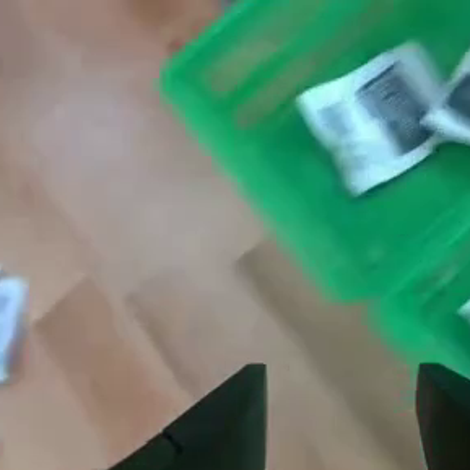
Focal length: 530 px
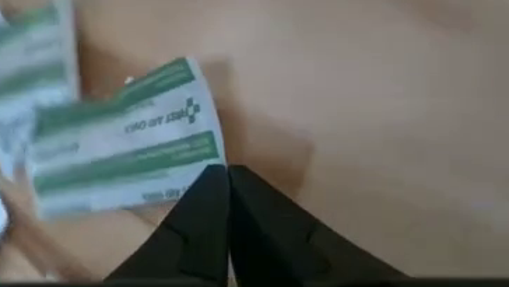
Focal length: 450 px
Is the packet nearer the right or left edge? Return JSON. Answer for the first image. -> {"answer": "right"}
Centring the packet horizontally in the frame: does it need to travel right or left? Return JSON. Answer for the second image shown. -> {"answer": "right"}
